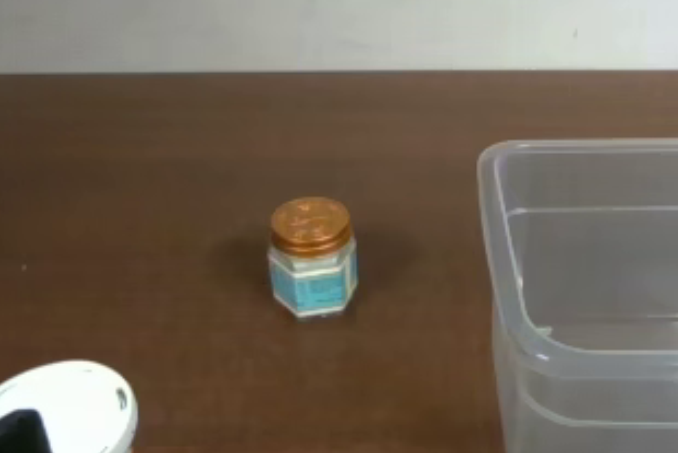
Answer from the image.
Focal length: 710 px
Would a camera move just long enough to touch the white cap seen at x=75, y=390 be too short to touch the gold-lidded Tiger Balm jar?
yes
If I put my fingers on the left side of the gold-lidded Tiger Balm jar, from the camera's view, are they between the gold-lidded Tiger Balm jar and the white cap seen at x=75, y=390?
yes
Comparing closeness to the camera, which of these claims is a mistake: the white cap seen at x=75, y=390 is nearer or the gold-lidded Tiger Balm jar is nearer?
the gold-lidded Tiger Balm jar is nearer
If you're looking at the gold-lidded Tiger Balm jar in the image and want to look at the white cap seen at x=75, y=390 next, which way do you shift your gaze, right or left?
left
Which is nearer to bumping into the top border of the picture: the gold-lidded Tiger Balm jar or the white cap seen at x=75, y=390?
the gold-lidded Tiger Balm jar
